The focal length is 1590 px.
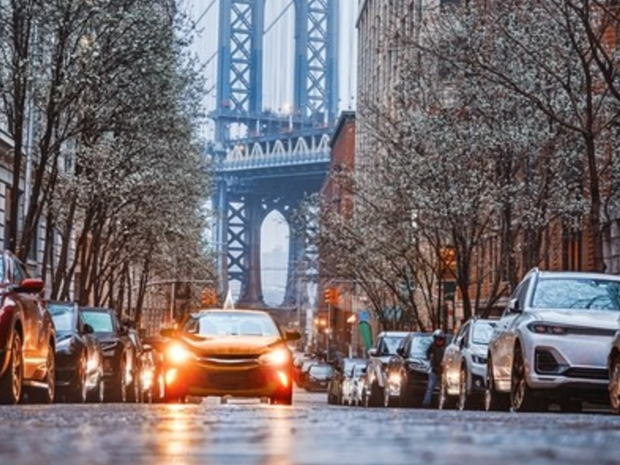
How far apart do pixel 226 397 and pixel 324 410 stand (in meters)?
18.3

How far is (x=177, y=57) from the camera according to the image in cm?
3833

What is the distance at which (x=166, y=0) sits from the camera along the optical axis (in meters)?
37.6

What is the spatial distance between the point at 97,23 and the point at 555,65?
8.90 m

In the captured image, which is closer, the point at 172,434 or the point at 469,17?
the point at 172,434

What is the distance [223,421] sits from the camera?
6248mm

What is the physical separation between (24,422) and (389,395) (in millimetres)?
26967

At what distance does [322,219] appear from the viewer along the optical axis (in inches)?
2398

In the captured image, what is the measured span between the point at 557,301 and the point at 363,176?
42802 millimetres

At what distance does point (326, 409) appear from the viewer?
32.6ft

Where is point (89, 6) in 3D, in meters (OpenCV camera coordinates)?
(-4.13, -4.24, 29.65)

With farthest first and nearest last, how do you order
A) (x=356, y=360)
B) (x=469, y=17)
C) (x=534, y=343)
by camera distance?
(x=356, y=360), (x=469, y=17), (x=534, y=343)

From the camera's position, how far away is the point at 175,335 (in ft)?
76.9

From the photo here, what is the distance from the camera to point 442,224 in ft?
133

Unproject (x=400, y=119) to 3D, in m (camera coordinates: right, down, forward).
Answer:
(2.42, -3.05, 42.80)

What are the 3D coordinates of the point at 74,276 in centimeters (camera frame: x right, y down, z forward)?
(-914, 170, 6147)

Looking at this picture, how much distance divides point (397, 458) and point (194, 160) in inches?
2050

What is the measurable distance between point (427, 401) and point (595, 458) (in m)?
27.4

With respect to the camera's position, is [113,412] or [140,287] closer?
[113,412]

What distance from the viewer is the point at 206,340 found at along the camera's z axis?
22.8 meters

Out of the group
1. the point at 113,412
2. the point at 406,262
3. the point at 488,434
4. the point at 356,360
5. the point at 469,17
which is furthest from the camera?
the point at 406,262

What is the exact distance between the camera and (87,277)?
4953 centimetres
